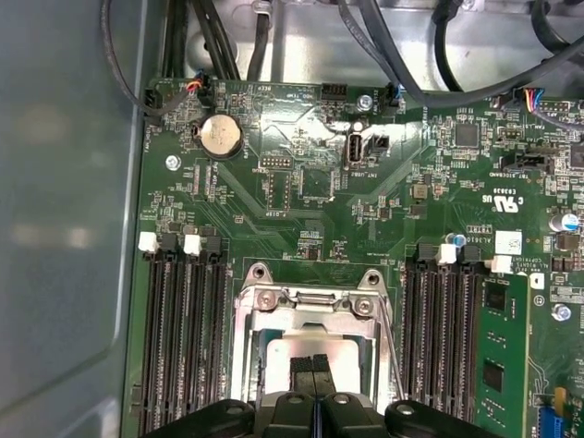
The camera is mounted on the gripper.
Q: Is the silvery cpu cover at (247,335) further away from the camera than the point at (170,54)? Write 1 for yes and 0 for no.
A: 0
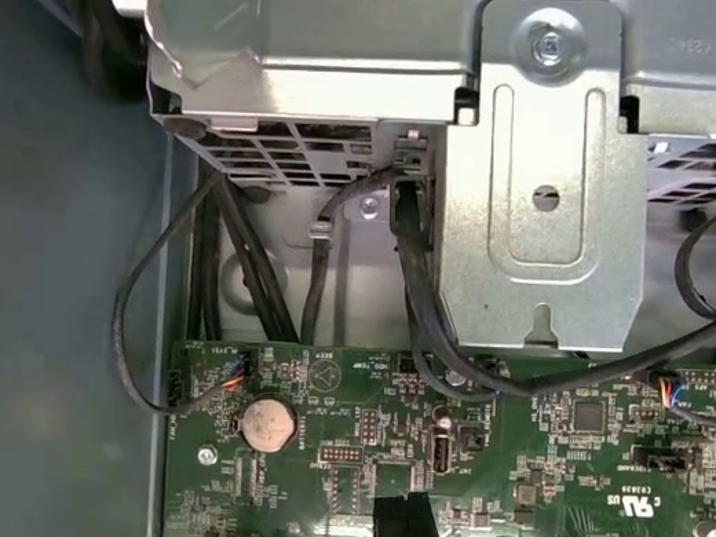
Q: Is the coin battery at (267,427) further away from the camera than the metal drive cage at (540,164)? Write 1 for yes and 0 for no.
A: 1
